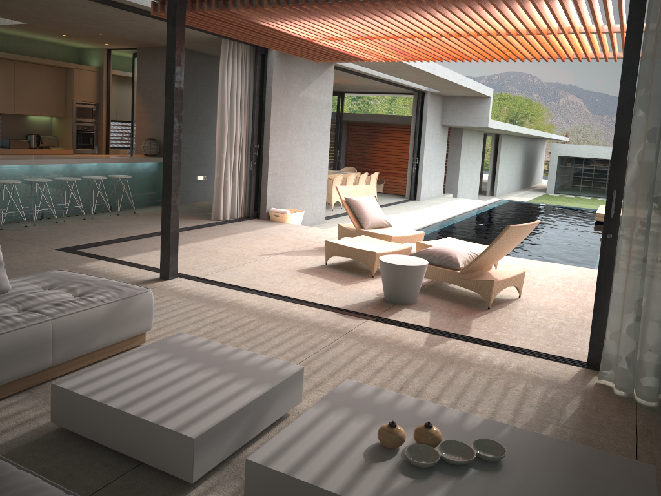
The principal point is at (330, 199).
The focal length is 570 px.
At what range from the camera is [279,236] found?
843 cm

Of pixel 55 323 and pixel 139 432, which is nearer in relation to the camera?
pixel 139 432

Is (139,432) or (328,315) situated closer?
(139,432)

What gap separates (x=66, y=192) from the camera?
29.5ft

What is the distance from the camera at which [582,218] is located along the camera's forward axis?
1549cm

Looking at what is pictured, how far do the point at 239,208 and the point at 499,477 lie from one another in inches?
314

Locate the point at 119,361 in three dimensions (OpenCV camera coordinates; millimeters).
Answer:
(-1138, 867, 3070)

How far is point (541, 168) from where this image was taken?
132ft

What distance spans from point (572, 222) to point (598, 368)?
37.3 ft

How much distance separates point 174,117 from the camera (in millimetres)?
5457

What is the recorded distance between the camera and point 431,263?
588 centimetres

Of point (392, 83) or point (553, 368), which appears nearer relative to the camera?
point (553, 368)

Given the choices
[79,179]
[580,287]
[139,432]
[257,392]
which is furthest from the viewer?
[79,179]

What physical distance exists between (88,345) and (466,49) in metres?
6.04

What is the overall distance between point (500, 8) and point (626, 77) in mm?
1742

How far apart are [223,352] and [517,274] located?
137 inches

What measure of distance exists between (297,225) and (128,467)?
7.01m

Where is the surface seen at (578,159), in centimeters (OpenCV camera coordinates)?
(1347, -222, 3097)

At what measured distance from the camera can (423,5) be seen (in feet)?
17.6

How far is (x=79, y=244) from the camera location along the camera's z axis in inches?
275

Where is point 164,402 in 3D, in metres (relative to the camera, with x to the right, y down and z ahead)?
(-0.77, 0.94, 2.65)

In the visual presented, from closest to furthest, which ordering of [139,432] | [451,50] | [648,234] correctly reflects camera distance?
1. [139,432]
2. [648,234]
3. [451,50]

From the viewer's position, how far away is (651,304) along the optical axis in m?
3.52
